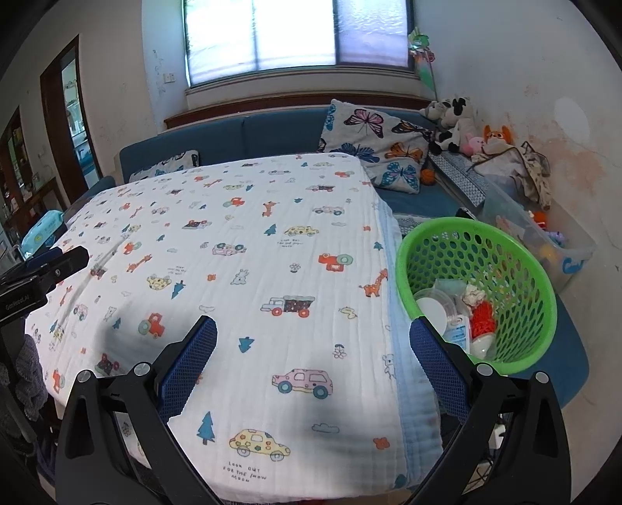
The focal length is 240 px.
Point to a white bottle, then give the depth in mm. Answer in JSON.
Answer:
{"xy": [459, 334], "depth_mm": 301}

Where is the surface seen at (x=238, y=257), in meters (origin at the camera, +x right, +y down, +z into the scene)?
(-0.104, 0.010, 0.322)

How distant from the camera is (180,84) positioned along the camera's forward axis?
148.5 cm

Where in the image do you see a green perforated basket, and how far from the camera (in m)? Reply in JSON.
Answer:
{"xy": [482, 249], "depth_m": 0.351}

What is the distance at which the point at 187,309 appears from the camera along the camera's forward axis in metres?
0.254

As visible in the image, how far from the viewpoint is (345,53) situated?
1504mm

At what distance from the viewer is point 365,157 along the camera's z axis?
113.4cm

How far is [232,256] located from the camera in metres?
0.323

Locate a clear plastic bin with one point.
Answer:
(544, 241)

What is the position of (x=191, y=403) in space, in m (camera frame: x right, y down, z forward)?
(-0.112, 0.142, 0.168)

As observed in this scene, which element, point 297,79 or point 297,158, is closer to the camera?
point 297,158

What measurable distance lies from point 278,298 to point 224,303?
2.53 inches

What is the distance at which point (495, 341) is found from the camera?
0.305 metres

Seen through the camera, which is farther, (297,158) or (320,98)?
(320,98)

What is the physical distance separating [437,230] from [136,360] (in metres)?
0.459

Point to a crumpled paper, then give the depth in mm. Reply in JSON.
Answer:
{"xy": [472, 295], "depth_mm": 363}

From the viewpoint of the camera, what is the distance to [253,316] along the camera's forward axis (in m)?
0.247

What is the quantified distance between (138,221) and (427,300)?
59.3 cm

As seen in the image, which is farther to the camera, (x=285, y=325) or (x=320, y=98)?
(x=320, y=98)

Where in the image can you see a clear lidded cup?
(432, 309)

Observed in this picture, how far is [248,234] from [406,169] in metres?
1.000

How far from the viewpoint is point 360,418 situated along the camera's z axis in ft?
0.524
